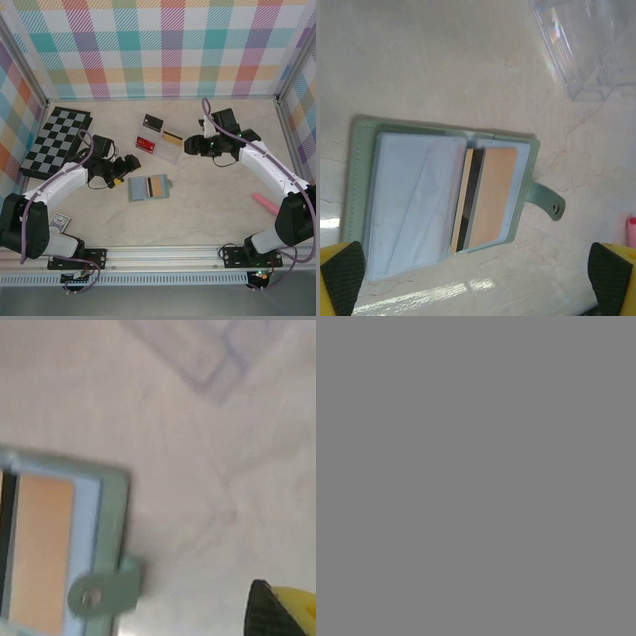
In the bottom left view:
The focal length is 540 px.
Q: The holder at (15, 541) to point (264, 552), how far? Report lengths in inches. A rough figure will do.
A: 5
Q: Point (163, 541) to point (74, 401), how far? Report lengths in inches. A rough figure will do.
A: 4
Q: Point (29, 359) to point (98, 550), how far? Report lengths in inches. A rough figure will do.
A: 5
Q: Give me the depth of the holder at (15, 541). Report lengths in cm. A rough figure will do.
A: 31
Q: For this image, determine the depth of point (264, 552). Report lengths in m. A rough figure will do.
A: 0.26
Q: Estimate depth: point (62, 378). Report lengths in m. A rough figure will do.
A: 0.30
